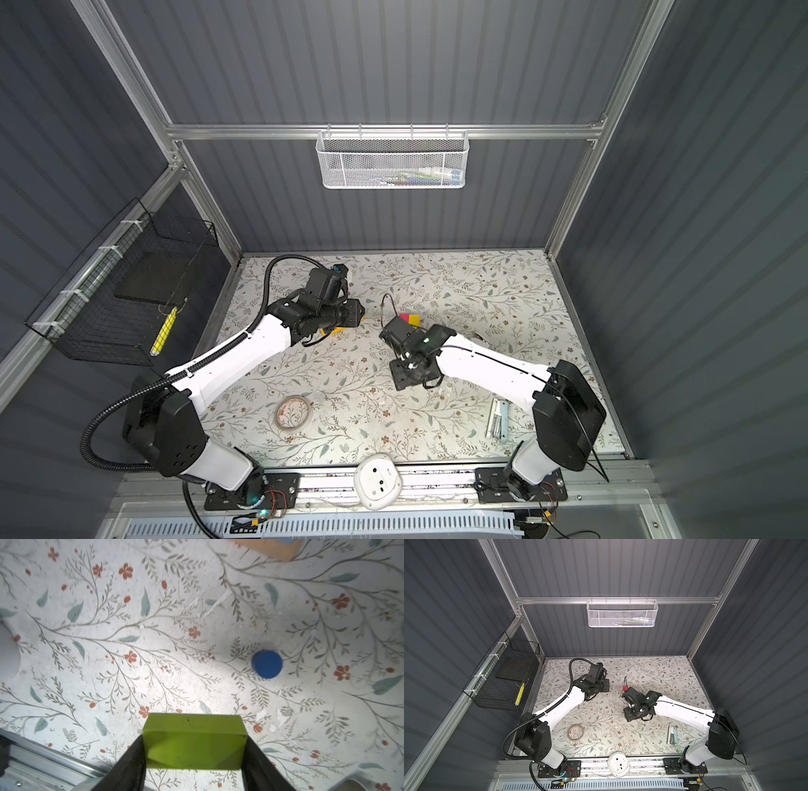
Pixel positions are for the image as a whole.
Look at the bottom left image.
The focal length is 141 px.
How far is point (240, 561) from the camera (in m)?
0.155
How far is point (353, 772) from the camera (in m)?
0.185
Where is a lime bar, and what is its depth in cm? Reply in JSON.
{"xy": [194, 728], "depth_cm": 8.2}
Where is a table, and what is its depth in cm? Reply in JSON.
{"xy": [109, 627], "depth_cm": 18.2}
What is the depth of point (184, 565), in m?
0.161
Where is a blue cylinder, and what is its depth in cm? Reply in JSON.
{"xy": [266, 663], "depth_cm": 15.7}
